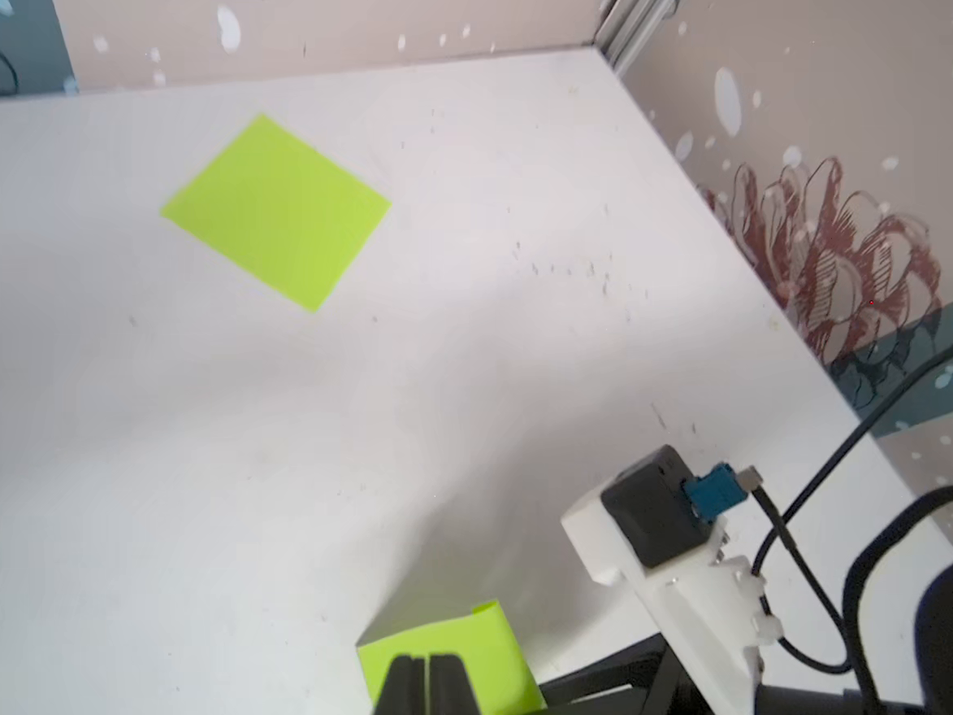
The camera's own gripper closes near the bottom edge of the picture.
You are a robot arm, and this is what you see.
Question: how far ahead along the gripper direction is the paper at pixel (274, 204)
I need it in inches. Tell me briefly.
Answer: Roughly 13.2 inches.

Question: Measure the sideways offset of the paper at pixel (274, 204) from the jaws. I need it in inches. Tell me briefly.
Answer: Maybe 4.5 inches to the left.

